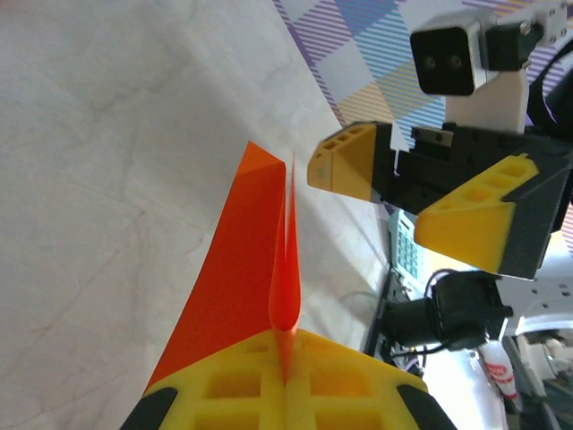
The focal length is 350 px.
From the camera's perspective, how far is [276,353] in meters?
0.077

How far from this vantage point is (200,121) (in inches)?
13.37

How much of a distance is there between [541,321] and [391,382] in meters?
0.428

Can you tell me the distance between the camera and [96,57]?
0.268 metres

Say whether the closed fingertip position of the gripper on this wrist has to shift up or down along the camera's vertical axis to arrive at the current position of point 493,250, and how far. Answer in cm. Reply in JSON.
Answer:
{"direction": "up", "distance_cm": 2.1}

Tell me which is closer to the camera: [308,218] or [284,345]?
[284,345]

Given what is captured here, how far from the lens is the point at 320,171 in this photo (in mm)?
240

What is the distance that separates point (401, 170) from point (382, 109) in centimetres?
46.0

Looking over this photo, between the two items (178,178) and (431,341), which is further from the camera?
(431,341)

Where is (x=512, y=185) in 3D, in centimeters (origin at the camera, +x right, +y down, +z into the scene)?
(10.1, -1.3, 15.3)

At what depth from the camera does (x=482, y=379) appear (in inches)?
32.44

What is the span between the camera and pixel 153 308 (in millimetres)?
234

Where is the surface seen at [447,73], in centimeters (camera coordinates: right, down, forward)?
(9.7, -8.4, 20.4)

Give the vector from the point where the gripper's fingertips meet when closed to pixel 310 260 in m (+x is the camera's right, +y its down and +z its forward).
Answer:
(0.033, 0.016, 0.317)

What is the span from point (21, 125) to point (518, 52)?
281 mm

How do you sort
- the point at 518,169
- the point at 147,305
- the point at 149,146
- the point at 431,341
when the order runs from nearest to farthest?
the point at 518,169, the point at 147,305, the point at 149,146, the point at 431,341

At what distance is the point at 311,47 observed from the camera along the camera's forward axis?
0.682 meters

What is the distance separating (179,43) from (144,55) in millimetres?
59

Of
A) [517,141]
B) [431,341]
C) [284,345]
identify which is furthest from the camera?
[431,341]

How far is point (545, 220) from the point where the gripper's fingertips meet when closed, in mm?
134

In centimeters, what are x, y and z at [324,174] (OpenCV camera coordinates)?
(3.0, -2.9, 24.2)

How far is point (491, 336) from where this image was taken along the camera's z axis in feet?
1.341

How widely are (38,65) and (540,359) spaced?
1.518 m

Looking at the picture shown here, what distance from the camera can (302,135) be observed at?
50.8 cm

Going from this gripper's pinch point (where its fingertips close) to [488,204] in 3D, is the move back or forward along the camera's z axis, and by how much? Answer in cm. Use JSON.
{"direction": "forward", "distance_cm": 5.4}

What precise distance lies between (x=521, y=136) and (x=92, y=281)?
256 millimetres

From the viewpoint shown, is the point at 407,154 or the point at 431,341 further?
the point at 431,341
